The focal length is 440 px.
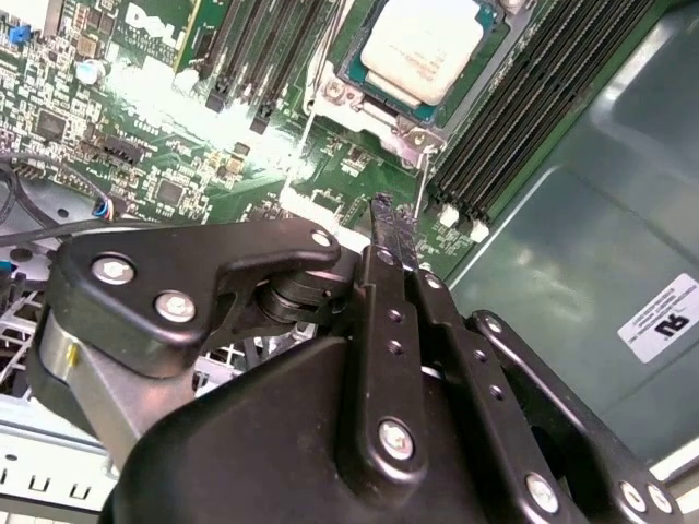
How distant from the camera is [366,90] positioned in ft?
0.644

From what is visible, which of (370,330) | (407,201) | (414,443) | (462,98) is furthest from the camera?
(407,201)

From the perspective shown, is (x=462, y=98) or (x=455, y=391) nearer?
(x=455, y=391)

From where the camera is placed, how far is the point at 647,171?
17.2cm

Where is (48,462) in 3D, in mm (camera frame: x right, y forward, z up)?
(-143, 204, -97)

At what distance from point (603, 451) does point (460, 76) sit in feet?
0.547

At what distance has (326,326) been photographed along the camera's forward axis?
117 millimetres

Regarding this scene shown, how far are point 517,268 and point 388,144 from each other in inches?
3.53

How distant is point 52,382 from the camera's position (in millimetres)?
75

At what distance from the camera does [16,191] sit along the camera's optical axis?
212 millimetres

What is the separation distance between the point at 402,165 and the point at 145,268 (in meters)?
0.168

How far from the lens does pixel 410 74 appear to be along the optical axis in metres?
0.191

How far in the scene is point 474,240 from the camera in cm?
23.0

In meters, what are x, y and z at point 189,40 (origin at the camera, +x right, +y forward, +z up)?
(-0.058, 0.159, 0.081)

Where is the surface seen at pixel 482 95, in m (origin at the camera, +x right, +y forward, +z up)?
(0.064, 0.206, 0.078)

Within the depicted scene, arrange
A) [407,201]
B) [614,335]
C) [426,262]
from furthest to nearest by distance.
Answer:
[426,262], [407,201], [614,335]

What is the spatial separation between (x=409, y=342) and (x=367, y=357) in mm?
14

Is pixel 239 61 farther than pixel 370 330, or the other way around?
pixel 239 61

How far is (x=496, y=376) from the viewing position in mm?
90

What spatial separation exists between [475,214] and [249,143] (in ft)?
0.395

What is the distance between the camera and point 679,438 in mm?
127

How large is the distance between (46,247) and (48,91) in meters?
0.099
